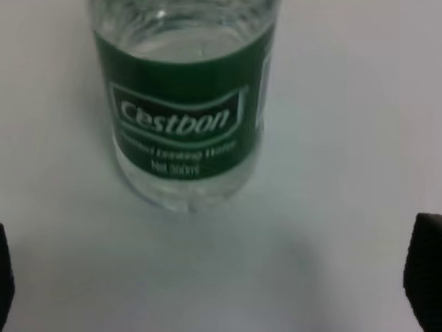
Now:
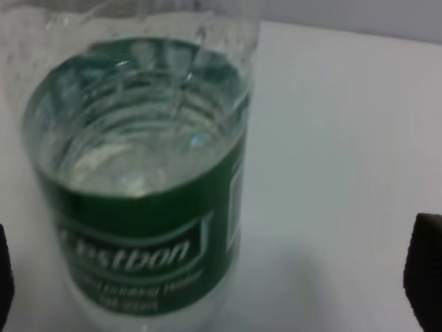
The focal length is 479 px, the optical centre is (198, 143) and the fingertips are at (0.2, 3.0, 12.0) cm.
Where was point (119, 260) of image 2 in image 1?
[171, 125]
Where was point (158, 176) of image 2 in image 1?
[205, 50]
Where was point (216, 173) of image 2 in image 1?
[252, 52]
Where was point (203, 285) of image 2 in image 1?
[236, 155]
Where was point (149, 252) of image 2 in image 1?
[195, 119]
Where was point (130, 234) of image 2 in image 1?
[182, 100]
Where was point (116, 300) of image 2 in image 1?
[165, 165]
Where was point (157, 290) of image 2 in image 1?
[200, 155]
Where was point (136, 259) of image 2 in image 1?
[185, 123]
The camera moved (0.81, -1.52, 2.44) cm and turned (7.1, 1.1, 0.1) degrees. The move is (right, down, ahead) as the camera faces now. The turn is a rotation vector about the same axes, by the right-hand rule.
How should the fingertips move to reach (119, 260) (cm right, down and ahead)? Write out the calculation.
Same point in image 1: (171, 125)
Lens distortion: small
With the camera's turn undone = (171, 125) rotated by (-7.1, -1.1, -0.1) degrees = (162, 185)
Shift in y = 185 − 260 = -75 px
Pixels from centre = 185 − 143 = 42 px
Depth = (focal length × move down − pixels from centre × move ahead) / shift = (479 × (-1.52) − 42 × 2.44) / (-75) = (-728.08 − 102.48) / (-75) = -830.56 / (-75) = 11.1 cm
Right of the camera = (x − centre x) × depth / focal length = (119 − 198) × 11.1 / 479 = -1.8 cm
Down from the camera = (y − centre y) × depth / focal length = (260 − 143) × 11.1 / 479 = 2.7 cm
From the fingertips = (right, down, depth) − fingertips = (-1.8, 2.7, 11.1) − (0.2, 3.0, 12.0) = (-2.0, -0.3, -0.9) cm
If I closed now, would that point be between the fingertips? maybe
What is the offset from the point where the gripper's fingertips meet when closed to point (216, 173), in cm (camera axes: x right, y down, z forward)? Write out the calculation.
Same point in image 1: (252, 52)
Lens distortion: small
With the camera's turn undone = (252, 52) rotated by (-7.1, -1.1, -0.1) degrees = (242, 112)
Shift in y = 112 − 173 = -61 px
Pixels from centre = 112 − 143 = -31 px
Depth = (focal length × move down − pixels from centre × move ahead) / shift = (479 × (-1.52) − (-31) × 2.44) / (-61) = (-728.08 − (-75.64)) / (-61) = -652.44 / (-61) = 10.7 cm
Right of the camera = (x − centre x) × depth / focal length = (216 − 198) × 10.7 / 479 = 0.4 cm
Down from the camera = (y − centre y) × depth / focal length = (173 − 143) × 10.7 / 479 = 0.7 cm
From the fingertips = (right, down, depth) − fingertips = (0.4, 0.7, 10.7) − (0.2, 3.0, 12.0) = (0.2, -2.3, -1.3) cm
If I closed now, would that point be between the fingertips? no
